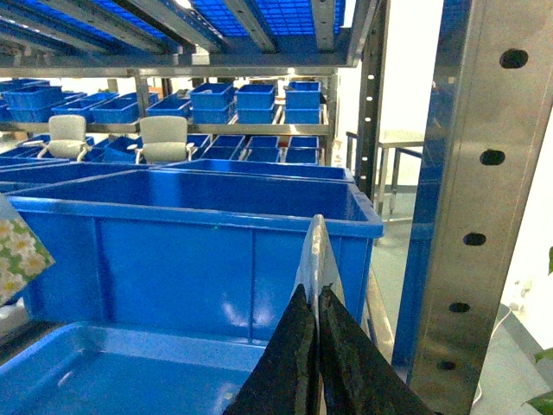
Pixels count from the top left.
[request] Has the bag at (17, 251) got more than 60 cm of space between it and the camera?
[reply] No.
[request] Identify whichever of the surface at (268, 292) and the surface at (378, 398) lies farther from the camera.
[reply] The surface at (268, 292).
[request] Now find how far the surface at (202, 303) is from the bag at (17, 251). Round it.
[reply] Approximately 19 cm.
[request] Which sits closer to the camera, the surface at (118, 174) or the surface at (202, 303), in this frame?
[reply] The surface at (202, 303).
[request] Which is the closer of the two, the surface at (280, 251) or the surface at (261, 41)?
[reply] The surface at (280, 251).
